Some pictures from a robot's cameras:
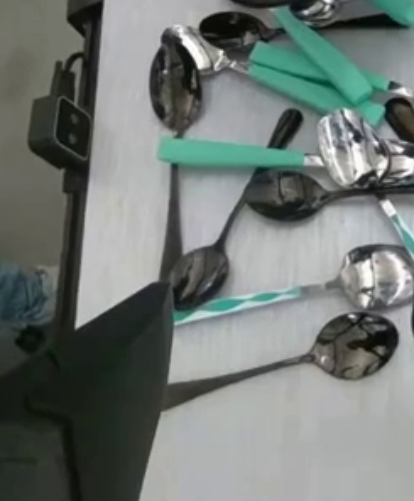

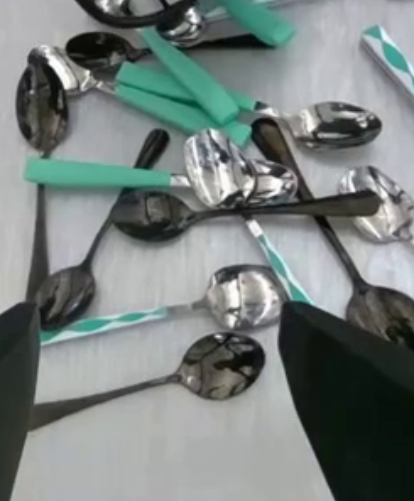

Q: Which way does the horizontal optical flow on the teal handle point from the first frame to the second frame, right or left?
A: left
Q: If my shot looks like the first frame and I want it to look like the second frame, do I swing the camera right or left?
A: right
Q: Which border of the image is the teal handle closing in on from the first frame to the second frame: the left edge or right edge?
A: left edge
